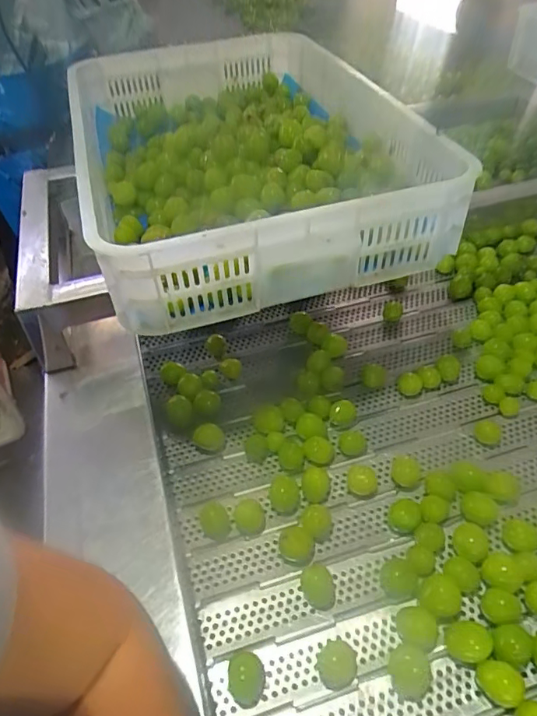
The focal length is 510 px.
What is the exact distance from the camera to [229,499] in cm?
55.8

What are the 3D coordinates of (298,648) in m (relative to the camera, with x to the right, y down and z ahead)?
(0.027, 0.258, 0.451)

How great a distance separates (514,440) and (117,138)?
0.73 meters

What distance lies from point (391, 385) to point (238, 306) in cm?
24.8

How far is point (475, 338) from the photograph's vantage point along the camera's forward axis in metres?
0.70

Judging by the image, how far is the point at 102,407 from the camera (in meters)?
0.61

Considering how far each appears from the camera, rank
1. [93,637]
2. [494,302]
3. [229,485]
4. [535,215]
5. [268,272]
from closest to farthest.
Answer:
[93,637] → [268,272] → [229,485] → [494,302] → [535,215]

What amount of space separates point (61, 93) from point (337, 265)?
86.1 centimetres

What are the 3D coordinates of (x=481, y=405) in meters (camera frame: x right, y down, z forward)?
(0.264, 0.058, 0.629)

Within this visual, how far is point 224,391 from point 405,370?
243 mm

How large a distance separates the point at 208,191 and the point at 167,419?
28.2cm

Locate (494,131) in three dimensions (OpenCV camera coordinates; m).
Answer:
(0.468, -0.470, 1.052)

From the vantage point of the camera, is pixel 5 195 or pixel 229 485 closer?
pixel 229 485

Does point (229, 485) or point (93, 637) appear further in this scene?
point (229, 485)

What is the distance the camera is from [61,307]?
0.59 meters

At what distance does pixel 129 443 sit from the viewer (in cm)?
54.0

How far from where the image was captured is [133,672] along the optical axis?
284 mm

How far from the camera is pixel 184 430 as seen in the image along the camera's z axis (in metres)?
0.61

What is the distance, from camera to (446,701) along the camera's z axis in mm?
418

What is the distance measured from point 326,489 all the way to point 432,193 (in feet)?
1.06

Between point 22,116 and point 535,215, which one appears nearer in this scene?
point 535,215

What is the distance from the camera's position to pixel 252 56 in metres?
0.86

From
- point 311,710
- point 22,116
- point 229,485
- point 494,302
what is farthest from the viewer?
point 22,116
